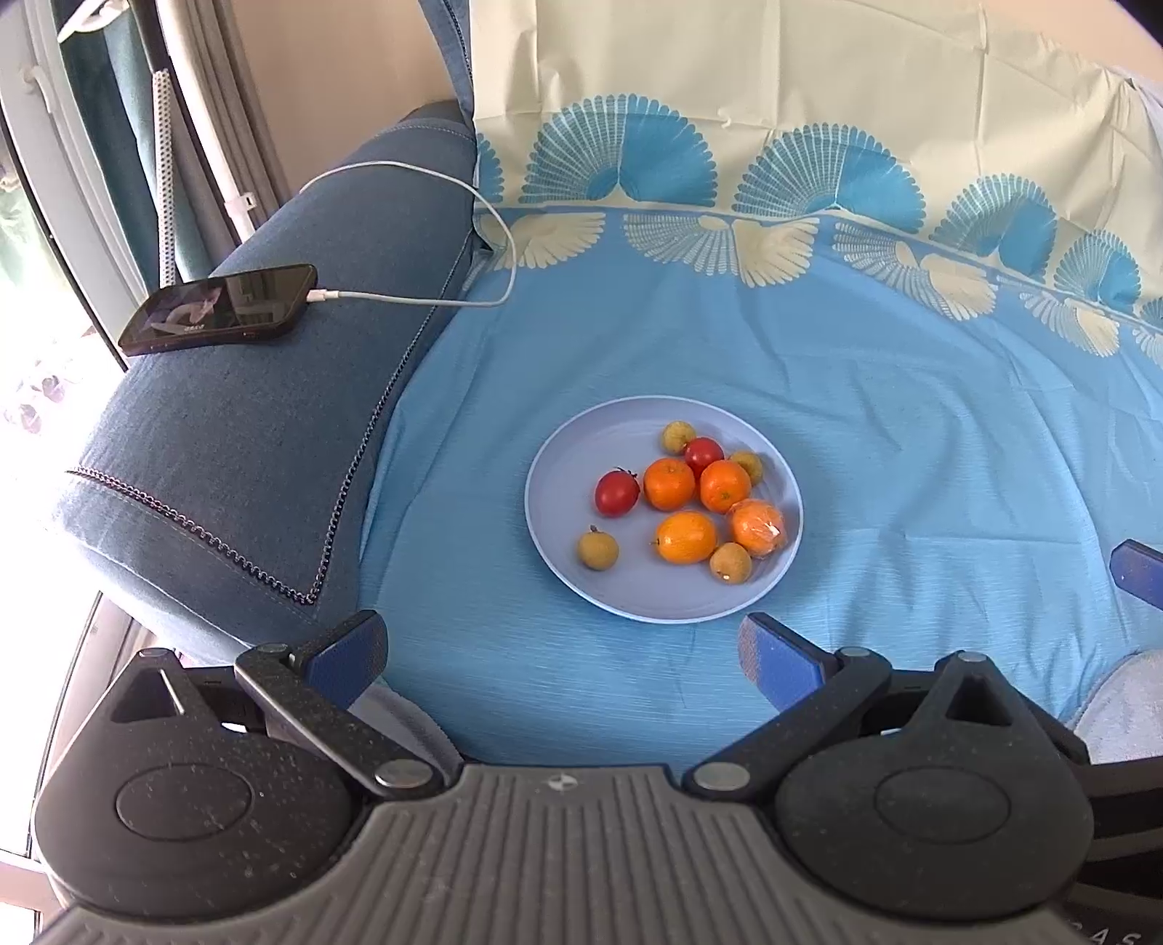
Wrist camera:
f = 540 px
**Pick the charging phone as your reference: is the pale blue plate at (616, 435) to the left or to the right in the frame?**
Right

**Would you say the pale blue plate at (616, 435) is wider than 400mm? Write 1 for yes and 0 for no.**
0

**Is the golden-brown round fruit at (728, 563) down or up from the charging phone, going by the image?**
Down

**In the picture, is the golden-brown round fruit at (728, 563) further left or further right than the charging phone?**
Right

